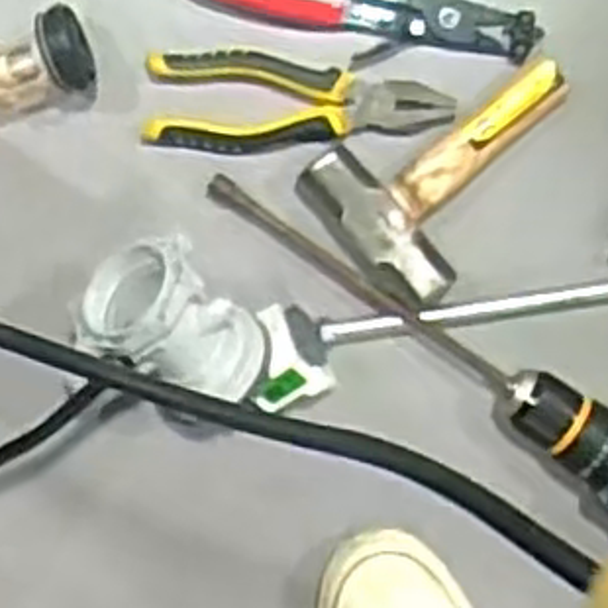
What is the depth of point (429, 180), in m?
0.775
